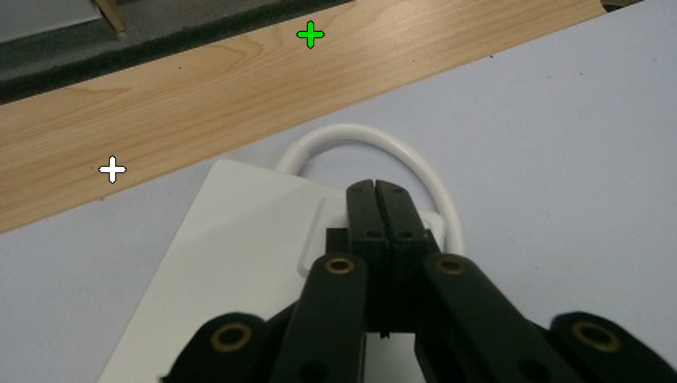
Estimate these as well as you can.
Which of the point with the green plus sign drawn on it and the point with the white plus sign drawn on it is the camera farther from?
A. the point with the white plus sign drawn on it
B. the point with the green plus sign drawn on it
B.
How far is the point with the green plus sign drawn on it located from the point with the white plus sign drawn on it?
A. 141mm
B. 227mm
A.
